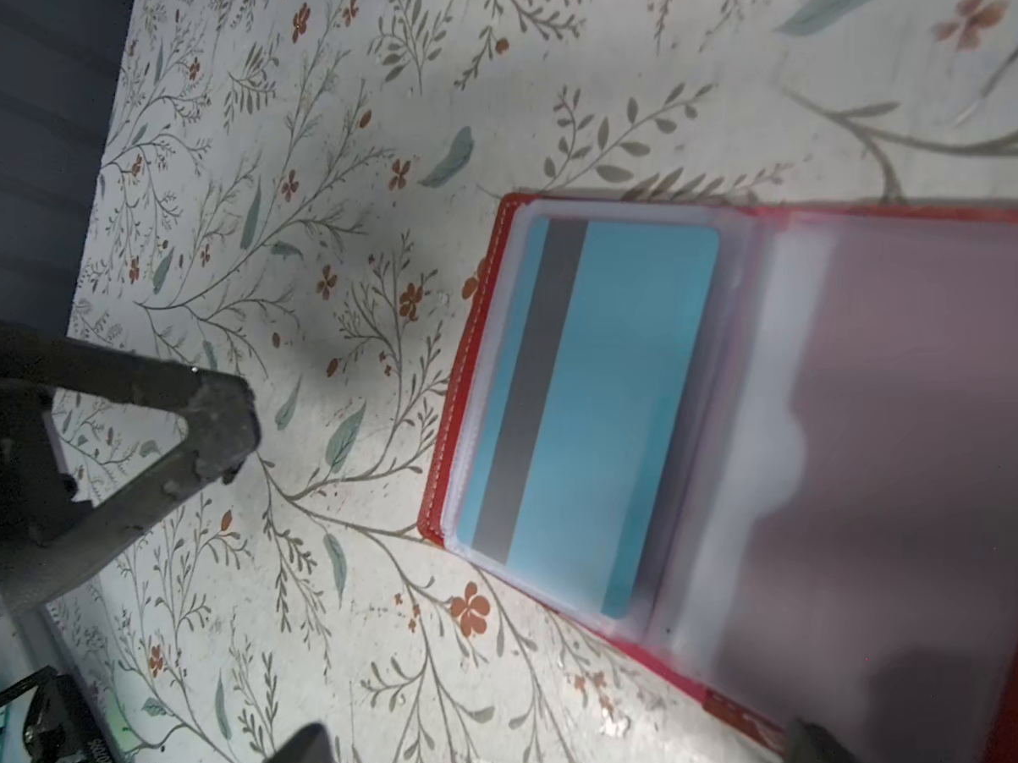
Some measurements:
**The teal credit card at pixel [606, 308]: how long?**
8.8 cm

